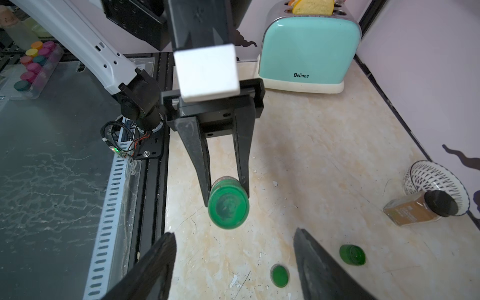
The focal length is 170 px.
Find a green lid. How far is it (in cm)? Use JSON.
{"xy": [229, 206], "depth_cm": 13.4}
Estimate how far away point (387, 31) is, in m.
0.580
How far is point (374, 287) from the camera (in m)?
0.323
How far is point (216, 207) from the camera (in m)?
0.133
